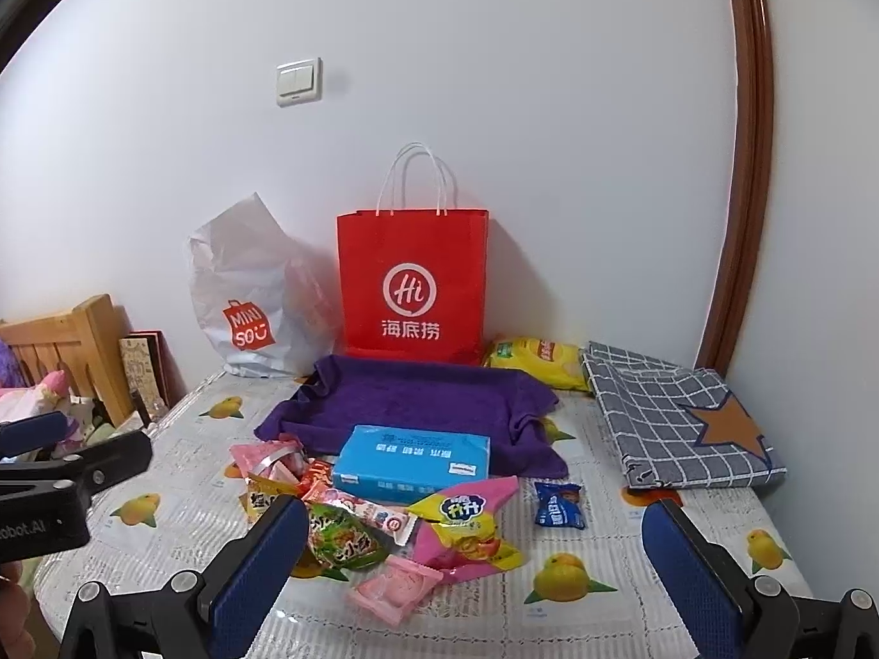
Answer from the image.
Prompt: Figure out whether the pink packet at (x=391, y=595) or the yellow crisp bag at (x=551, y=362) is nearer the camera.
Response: The pink packet

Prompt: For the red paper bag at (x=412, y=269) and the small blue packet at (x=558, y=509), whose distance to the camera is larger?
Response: The red paper bag

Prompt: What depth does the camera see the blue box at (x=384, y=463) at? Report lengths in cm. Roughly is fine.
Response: 38 cm

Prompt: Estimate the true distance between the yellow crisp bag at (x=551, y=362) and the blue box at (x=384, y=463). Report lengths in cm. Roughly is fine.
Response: 37 cm

